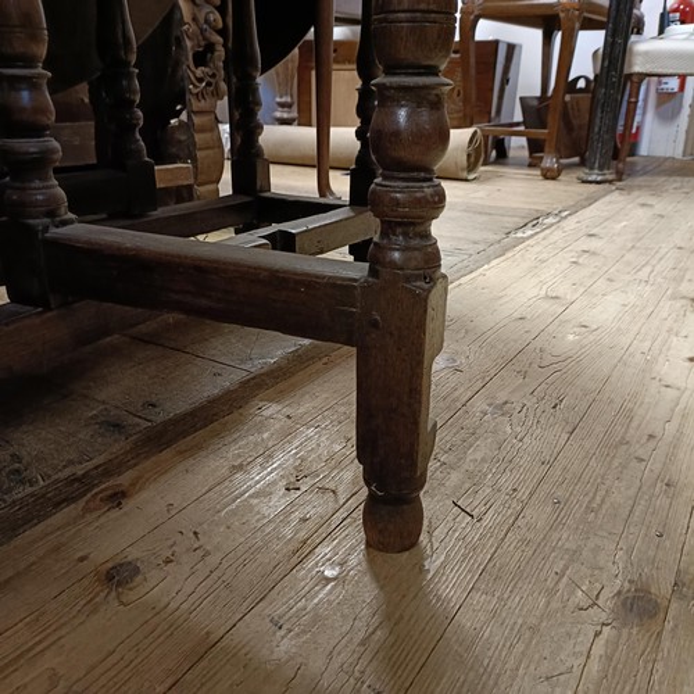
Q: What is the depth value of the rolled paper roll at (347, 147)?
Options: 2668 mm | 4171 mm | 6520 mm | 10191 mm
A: 4171 mm
